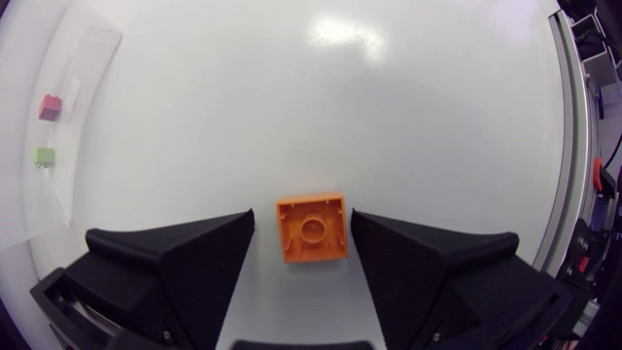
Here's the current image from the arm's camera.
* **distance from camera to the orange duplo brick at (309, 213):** 4.0 in
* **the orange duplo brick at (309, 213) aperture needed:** 1.2 in
